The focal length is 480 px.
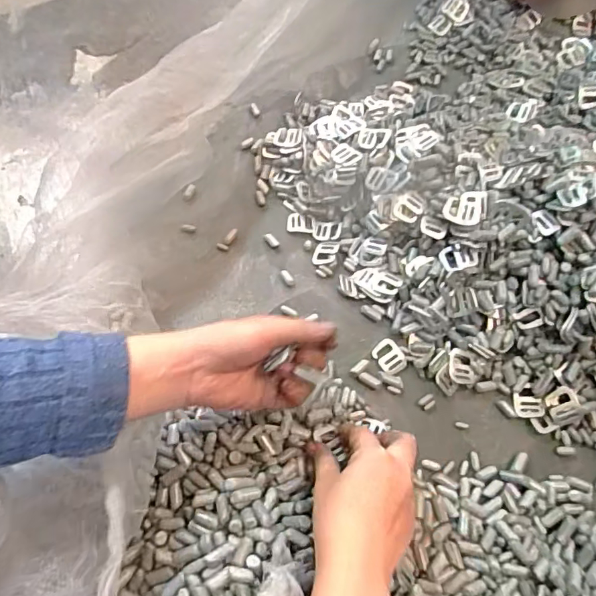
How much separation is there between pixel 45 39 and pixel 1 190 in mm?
244

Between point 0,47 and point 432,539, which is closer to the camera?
point 432,539

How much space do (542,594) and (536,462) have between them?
0.105m

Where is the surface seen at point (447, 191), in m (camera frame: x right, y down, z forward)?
(0.144, -0.102, 0.461)

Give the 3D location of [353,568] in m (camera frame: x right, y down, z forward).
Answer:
(0.034, 0.163, 0.288)

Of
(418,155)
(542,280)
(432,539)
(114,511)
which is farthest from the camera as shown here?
(418,155)

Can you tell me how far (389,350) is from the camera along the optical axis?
47.0 centimetres

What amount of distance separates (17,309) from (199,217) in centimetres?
21.0

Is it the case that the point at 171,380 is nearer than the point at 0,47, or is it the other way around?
the point at 171,380

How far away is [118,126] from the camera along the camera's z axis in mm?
449

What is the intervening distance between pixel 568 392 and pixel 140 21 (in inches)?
27.13

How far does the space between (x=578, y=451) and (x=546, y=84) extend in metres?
0.444

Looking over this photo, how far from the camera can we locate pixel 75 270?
41.3 centimetres

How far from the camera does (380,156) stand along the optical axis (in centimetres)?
50.7

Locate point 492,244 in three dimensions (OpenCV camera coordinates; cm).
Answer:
(18.0, -4.9, 44.2)

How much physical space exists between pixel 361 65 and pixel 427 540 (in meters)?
0.569

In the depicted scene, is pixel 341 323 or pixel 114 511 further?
pixel 341 323

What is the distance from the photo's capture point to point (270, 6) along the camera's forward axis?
0.537m

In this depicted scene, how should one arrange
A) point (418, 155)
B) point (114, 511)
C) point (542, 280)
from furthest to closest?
point (418, 155)
point (542, 280)
point (114, 511)

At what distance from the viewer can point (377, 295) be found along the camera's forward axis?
0.488 m

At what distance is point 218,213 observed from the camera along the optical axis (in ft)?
1.779

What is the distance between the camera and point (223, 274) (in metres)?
0.511

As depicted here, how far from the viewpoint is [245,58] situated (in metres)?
0.510
